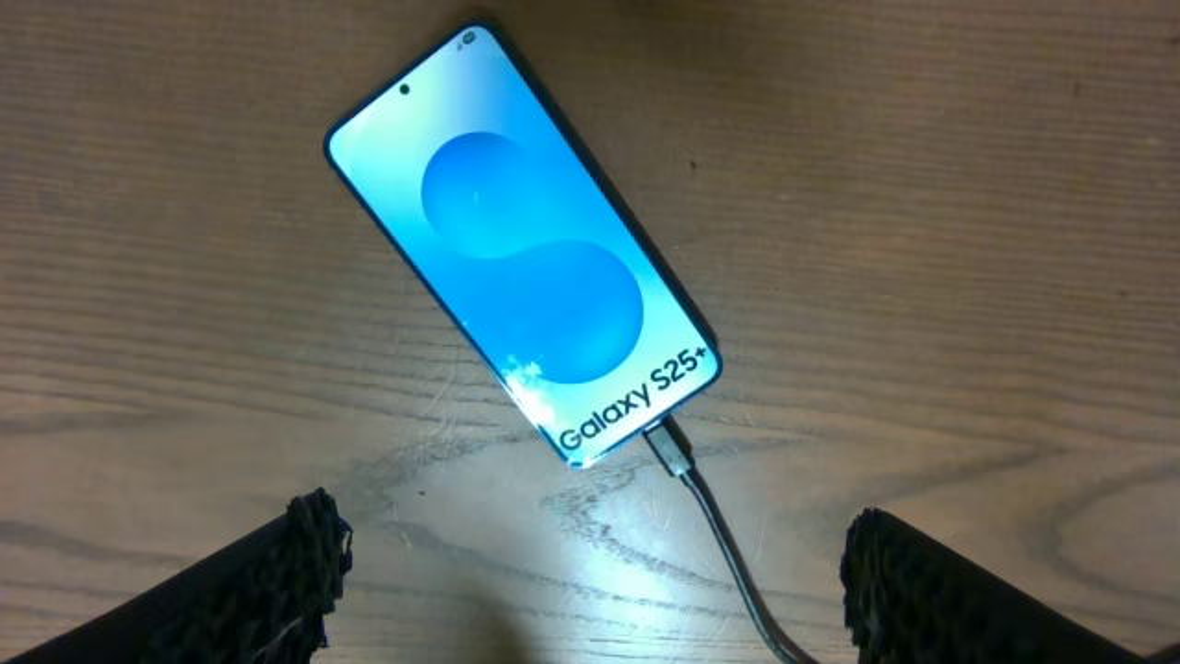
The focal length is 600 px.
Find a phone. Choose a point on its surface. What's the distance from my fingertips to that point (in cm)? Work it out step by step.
Where the fingertips would meet: at (588, 544), depth ≈ 9.5 cm
Phone: at (461, 159), depth ≈ 21.2 cm
Ahead = object depth - fingertip depth = 21.2 - 9.5 = 11.7 cm
Right of the fingertips ≈ -4.6 cm
Down from the fingertips ≈ -9.5 cm
Straight-line distance = √(ahead² + right² + down²) = √(11.7² + (-4.6)² + (-9.5)²) = 15.8 cm
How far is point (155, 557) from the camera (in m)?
0.252
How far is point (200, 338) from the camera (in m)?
0.232
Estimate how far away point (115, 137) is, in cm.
21.4
